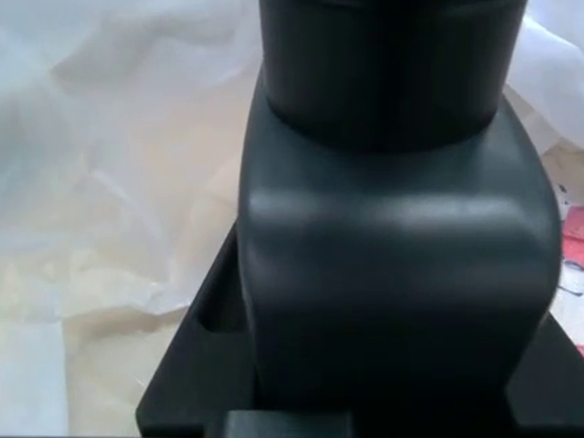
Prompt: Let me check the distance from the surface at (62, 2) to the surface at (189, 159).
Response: roughly 2.6 inches

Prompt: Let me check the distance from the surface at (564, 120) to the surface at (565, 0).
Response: roughly 1.7 inches

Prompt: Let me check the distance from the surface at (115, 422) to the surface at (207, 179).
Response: roughly 3.3 inches

